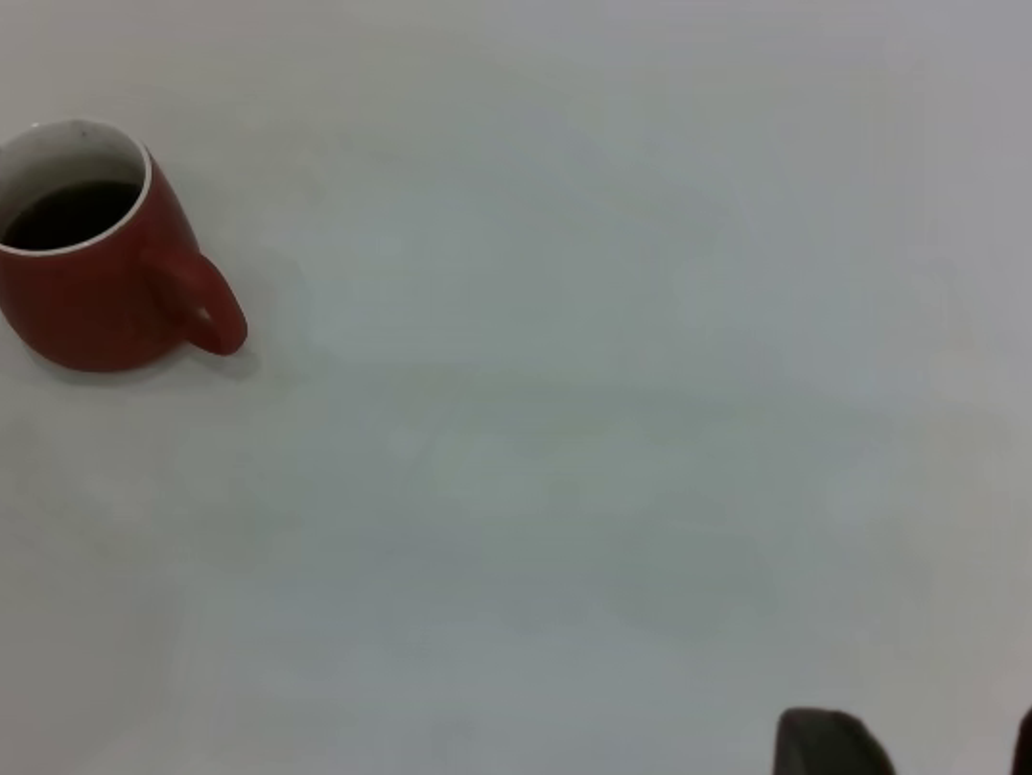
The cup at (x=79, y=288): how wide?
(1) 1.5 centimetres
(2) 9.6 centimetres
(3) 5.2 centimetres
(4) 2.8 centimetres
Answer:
2
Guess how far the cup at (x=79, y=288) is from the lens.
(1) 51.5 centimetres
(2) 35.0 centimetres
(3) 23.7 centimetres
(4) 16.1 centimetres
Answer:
1
